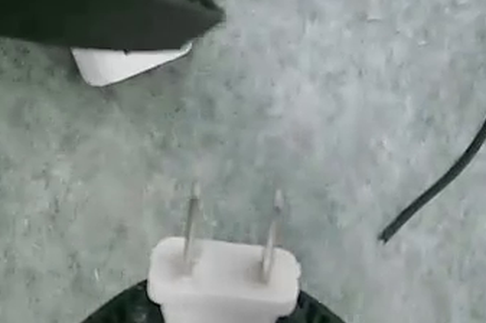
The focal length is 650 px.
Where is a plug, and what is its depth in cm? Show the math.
Position in the image: (222, 277)
Edges: (161, 308), (282, 317)
Size in the image = √((282 - 161)² + (317 - 308)²) = 121 px
Physical size ≈ 2.0 cm
Depth = focal length · physical size / size in the image = 650 · 2.0 / 121 = 10.7 cm
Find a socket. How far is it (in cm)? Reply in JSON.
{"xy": [136, 65], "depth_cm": 18.2}
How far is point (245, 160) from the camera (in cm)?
22.4
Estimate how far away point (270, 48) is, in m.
0.223
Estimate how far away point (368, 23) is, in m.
0.242
